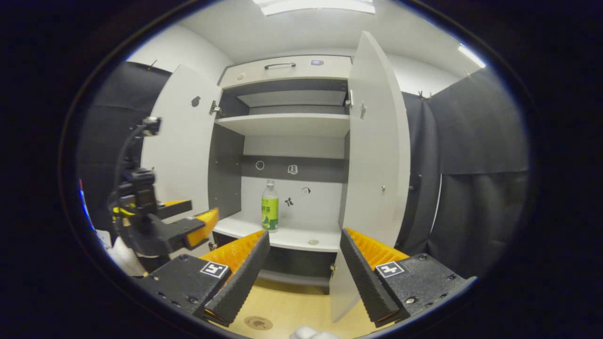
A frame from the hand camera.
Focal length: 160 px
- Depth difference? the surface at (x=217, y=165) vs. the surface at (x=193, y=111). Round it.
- 7 inches
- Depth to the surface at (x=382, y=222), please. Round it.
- 7 inches
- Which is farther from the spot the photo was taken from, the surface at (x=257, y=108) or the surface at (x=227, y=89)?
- The surface at (x=257, y=108)
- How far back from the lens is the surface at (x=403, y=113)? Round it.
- 5 inches
